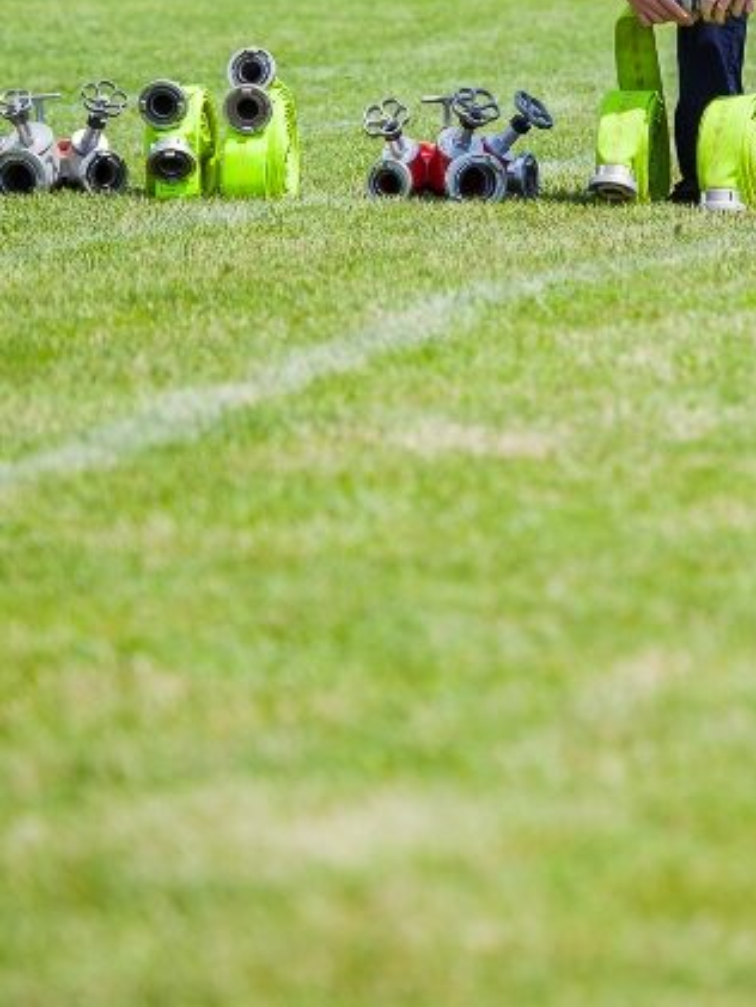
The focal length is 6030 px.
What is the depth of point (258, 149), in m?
14.66
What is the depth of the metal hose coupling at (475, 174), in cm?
1449.2
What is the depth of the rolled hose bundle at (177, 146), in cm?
1470.3
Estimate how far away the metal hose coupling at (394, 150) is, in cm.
1464.8
